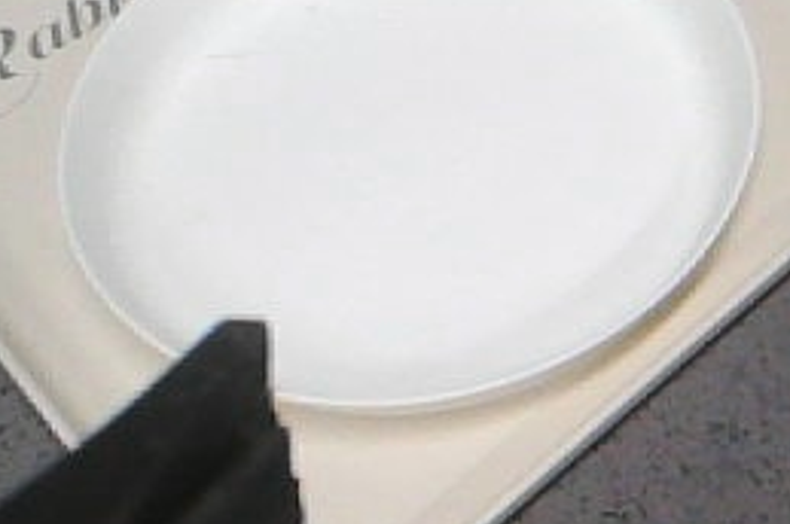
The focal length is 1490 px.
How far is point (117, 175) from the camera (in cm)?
39.4
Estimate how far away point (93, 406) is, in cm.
35.9
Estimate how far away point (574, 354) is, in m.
0.343
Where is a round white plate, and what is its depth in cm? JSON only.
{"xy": [428, 123], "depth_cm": 40.7}
